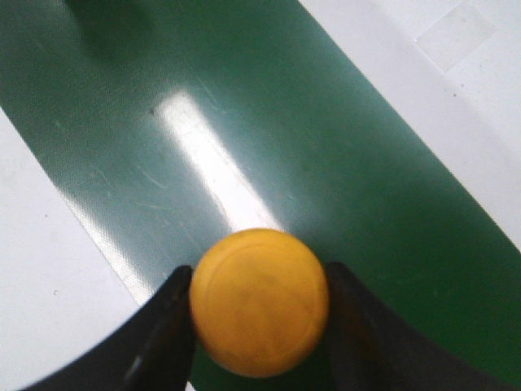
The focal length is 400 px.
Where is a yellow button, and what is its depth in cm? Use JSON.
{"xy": [259, 300], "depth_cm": 9.8}
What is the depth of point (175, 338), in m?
0.087
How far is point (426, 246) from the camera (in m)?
0.182
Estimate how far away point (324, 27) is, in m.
0.280
